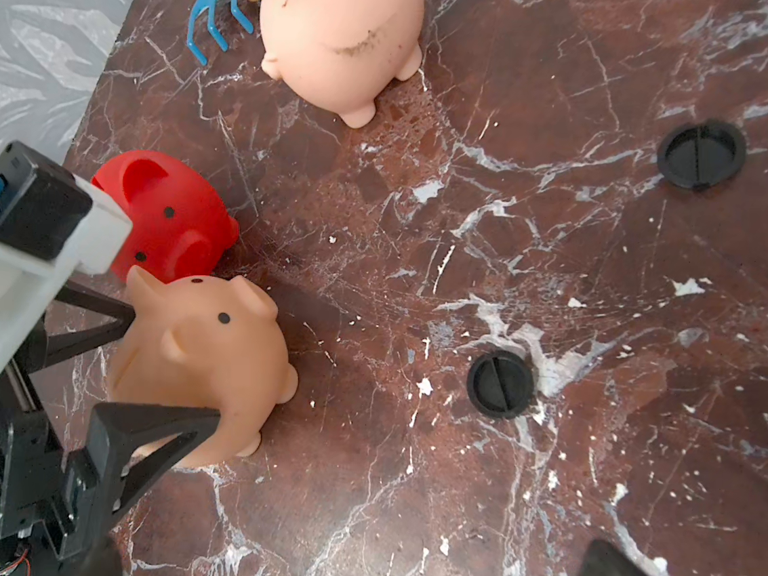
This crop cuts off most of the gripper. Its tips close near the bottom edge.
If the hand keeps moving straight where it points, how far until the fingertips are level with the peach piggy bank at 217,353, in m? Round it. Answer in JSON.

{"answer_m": 0.16}

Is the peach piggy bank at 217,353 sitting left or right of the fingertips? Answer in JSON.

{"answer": "left"}

